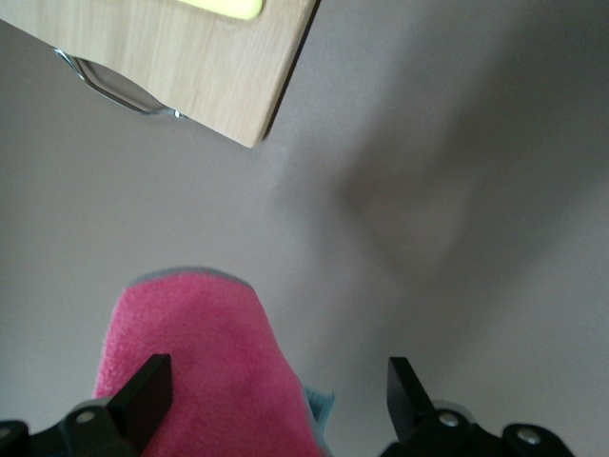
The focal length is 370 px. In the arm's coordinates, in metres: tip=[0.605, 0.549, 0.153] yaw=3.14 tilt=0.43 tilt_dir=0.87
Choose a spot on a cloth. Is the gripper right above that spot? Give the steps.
Cloth: at (242, 404)
Spot straight below the gripper: (282, 364)
Gap right in the image ~ -0.010 m
Gap up in the image ~ -0.003 m
Image right, in the arm's axes = (cos(yaw), sin(yaw)) = (cos(3.14), sin(3.14)) = (-1.000, 0.002)
Image up, in the arm's axes = (-sin(yaw), cos(yaw)) = (-0.002, -1.000)
Move = gap right * image right + gap up * image up = -0.010 * (-1.000, 0.002) + (-0.003) * (-0.002, -1.000) = (0.010, 0.003) m
New position = tip + move = (0.605, 0.549) + (0.010, 0.003) = (0.615, 0.552) m
Length of the move = sqrt(0.010**2 + 0.003**2) = 0.010 m
Lined up (within 0.02 m)? 0.010 < 0.02, so yes
